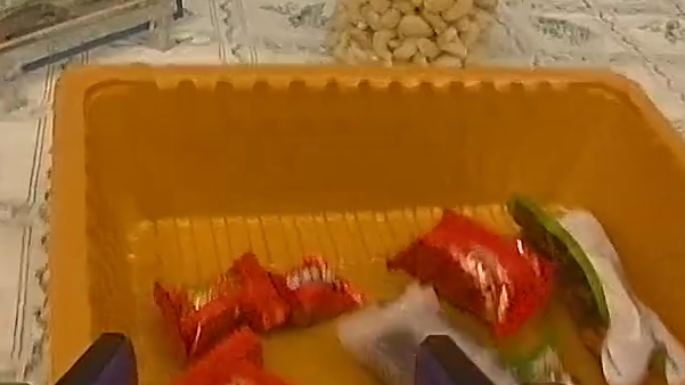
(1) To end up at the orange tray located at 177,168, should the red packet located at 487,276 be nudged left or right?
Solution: left
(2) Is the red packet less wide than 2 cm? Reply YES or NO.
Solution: NO
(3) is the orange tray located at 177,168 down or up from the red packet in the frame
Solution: up
